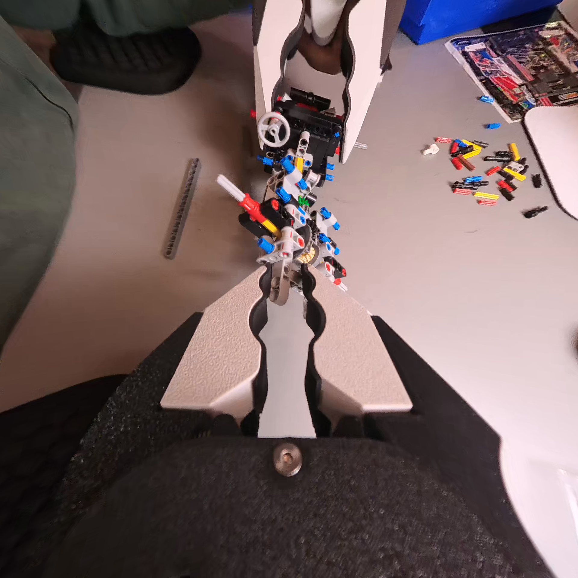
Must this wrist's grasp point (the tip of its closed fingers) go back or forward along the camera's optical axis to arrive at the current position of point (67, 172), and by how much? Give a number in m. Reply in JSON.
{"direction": "forward", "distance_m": 0.102}

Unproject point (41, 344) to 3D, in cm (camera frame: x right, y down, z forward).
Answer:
(-21.1, 4.7, 20.6)

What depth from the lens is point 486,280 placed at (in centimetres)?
22.8

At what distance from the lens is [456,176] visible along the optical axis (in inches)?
10.56

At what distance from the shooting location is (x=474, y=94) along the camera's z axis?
1.024 feet

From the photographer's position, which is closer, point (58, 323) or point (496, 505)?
point (496, 505)

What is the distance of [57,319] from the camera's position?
0.700 feet

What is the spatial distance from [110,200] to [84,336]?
14.2 centimetres

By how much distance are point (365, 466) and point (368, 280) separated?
7.63 inches

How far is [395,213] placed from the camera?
252 mm

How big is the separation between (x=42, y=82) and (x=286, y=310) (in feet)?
1.10

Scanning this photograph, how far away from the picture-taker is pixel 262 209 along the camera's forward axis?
137 millimetres

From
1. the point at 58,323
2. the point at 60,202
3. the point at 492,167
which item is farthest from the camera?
the point at 492,167

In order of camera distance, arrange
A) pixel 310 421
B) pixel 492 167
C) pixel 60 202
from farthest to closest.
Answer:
pixel 492 167 → pixel 60 202 → pixel 310 421

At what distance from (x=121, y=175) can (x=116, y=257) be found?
102 millimetres

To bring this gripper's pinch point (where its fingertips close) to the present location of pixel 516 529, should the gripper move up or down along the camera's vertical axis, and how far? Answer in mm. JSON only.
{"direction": "down", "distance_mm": 58}

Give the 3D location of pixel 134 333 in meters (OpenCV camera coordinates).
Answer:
(-0.134, 0.038, 0.210)

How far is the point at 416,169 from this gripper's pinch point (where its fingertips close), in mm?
220

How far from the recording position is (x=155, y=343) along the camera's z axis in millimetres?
207

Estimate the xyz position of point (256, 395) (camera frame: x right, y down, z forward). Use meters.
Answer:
(-0.010, 0.031, 0.072)

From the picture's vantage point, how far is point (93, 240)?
0.24m

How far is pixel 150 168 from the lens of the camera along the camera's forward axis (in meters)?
0.27

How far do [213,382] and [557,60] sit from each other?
23.00 inches

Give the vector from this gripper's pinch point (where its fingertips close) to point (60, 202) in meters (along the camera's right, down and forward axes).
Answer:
(-0.228, -0.072, 0.089)

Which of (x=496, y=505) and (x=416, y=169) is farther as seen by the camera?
(x=416, y=169)

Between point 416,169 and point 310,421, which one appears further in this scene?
point 416,169

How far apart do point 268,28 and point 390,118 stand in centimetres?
19.0
